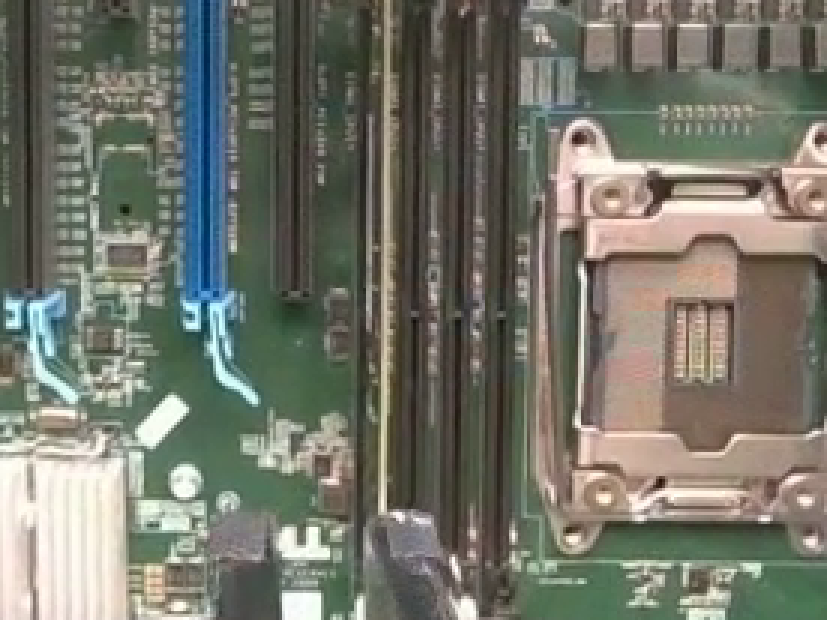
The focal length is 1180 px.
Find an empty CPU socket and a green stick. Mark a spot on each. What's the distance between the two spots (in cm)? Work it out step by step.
Empty CPU socket: at (702, 342), depth ~ 27.8 cm
Green stick: at (376, 298), depth ~ 27.8 cm
Gap across the image ~ 7.8 cm
Depth gap = 27.8 - 27.8 = 0.0 cm
Straight-line distance = sqrt(gap across the image**2 + depth gap**2) = sqrt(7.8**2 + 0.0**2) = 7.8 cm
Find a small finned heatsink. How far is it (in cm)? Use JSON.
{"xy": [28, 540], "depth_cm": 28.1}
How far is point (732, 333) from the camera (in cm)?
27.7
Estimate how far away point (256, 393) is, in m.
0.284
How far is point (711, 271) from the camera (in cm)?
27.6
